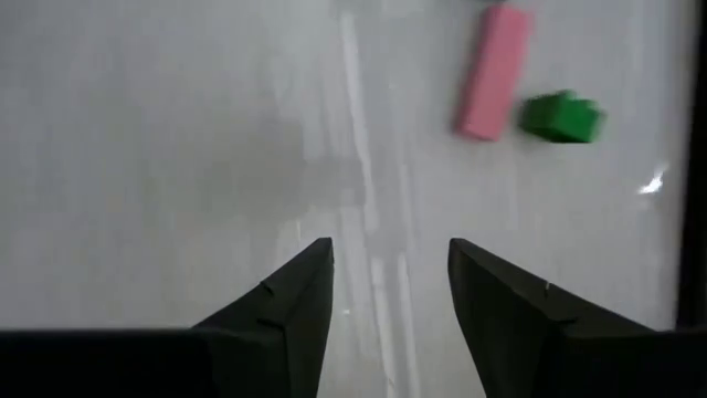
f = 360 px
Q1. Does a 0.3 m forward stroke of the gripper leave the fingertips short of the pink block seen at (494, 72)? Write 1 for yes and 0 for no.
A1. 0

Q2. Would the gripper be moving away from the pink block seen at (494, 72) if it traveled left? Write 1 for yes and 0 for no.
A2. 1

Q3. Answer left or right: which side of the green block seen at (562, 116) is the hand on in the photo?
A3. Left

